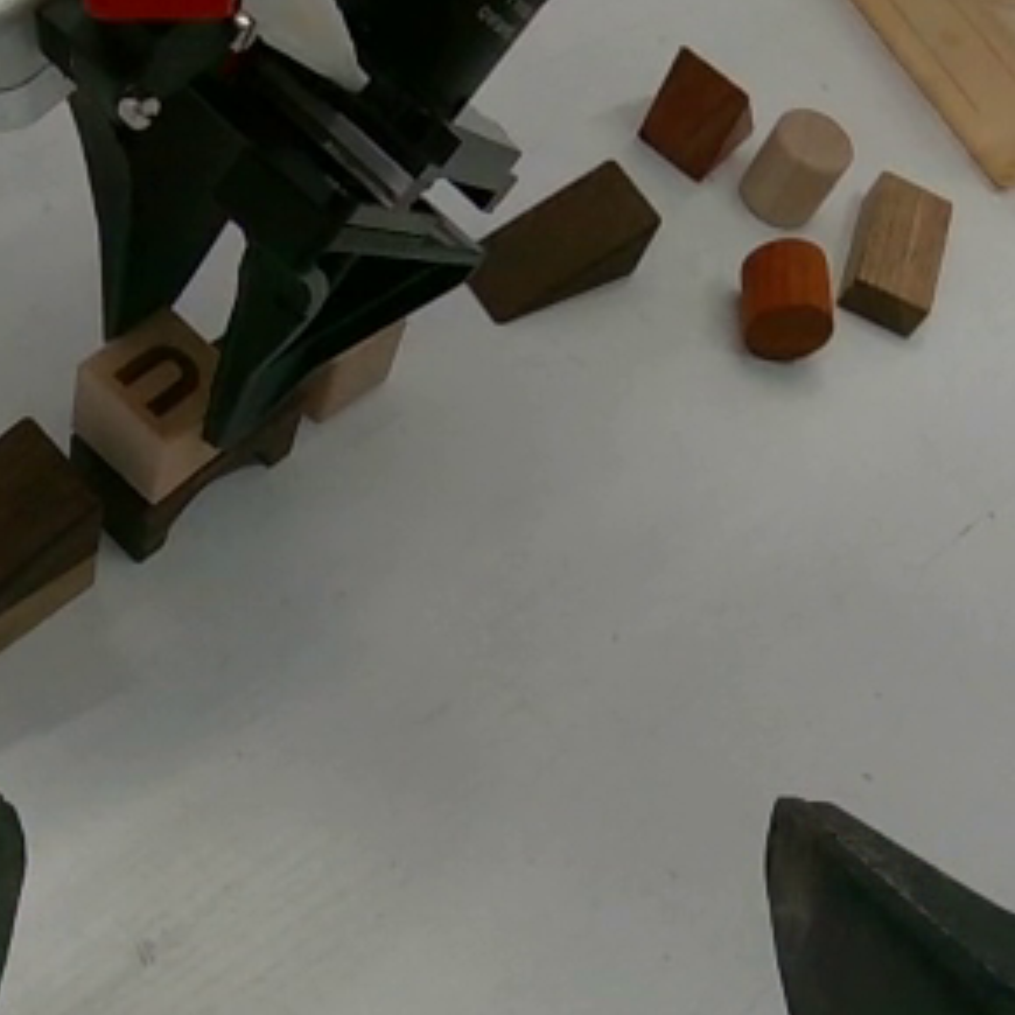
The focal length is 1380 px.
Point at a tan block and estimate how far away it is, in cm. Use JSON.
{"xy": [894, 253], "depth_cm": 48.7}
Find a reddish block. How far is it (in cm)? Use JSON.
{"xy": [694, 110], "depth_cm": 48.2}
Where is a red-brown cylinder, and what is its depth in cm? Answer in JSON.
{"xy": [782, 302], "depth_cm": 45.0}
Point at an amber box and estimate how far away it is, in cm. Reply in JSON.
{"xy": [1009, 15], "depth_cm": 50.6}
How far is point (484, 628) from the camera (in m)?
0.40
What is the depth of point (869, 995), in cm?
11.4
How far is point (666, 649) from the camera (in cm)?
41.2
